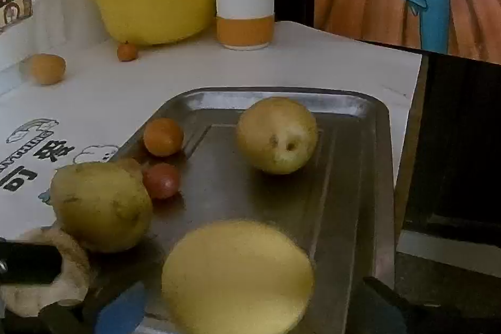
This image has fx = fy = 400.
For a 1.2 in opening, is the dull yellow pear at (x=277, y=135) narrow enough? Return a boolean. False
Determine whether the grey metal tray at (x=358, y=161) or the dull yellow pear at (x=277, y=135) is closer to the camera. The dull yellow pear
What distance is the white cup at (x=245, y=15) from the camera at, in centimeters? 48.1 cm
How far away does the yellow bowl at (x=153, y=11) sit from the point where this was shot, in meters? 0.478 m
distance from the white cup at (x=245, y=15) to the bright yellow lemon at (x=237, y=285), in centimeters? 43.3 cm
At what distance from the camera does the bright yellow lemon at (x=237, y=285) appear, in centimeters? 13.1 cm
